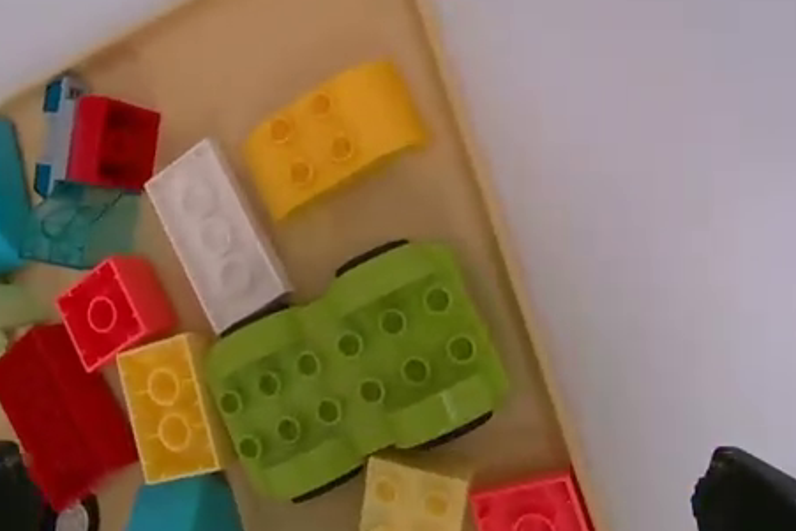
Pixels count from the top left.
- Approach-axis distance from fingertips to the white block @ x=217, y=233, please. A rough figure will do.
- Roughly 0.15m.
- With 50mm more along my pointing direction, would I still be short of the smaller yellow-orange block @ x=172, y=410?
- Yep.
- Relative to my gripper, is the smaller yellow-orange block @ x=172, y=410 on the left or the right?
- Left.
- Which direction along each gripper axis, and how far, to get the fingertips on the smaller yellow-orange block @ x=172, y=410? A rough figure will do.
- 0.07m left, 0.09m down and 0.12m forward.
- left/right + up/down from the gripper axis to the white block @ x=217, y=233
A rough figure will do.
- 0.05m left and 0.04m down.
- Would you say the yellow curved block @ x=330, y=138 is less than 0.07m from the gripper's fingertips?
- Nope.
